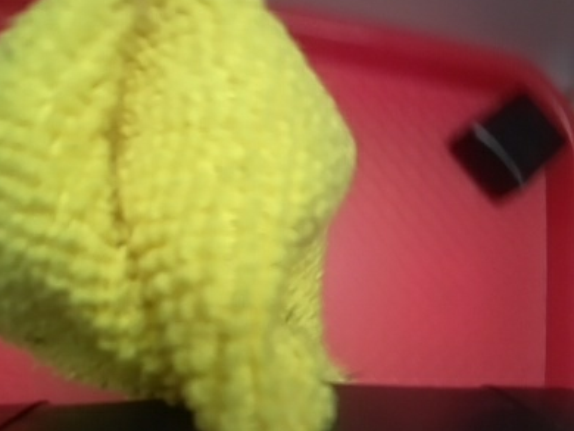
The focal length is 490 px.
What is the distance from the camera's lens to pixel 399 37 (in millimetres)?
289

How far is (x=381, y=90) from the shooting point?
0.284 m

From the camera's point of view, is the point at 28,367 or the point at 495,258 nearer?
the point at 28,367

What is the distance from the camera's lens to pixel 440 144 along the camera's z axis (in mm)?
285

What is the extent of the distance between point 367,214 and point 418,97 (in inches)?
3.09

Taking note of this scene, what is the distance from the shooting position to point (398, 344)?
0.822 feet

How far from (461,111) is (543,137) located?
0.048 meters

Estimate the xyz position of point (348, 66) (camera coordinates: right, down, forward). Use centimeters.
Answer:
(3.5, -8.4, 28.4)

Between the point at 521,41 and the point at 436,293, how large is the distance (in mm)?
157

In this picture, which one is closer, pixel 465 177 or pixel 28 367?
pixel 28 367

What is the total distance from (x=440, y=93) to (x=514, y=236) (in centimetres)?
9.2

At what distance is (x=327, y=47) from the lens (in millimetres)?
281

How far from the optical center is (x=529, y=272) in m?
0.278

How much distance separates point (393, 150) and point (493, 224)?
7.1cm

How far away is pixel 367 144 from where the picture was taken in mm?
273

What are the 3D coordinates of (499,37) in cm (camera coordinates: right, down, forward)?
(12.4, -10.4, 29.5)

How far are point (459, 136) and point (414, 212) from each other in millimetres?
56

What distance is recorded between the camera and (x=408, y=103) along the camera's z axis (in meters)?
0.286

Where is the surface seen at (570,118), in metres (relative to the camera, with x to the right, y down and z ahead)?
(0.168, -0.058, 0.296)

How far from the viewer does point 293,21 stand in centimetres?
27.8
